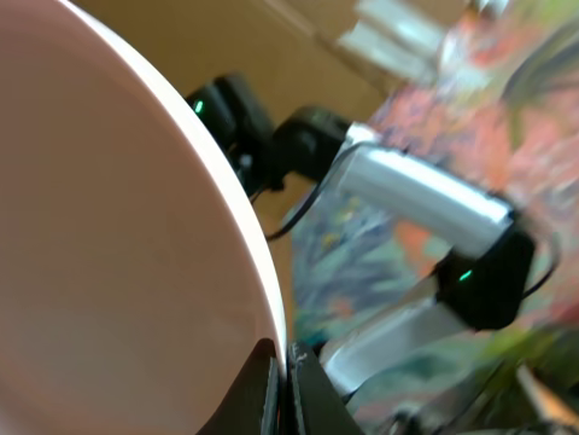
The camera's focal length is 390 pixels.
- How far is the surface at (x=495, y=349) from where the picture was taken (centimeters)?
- 134.1 cm
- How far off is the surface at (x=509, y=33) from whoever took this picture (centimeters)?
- 81.5 cm
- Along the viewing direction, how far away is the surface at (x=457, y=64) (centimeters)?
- 85.0 cm
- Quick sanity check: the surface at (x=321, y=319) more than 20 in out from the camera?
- yep
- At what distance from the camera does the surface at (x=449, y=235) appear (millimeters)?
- 406 mm
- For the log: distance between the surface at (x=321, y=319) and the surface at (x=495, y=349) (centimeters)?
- 61.5 cm
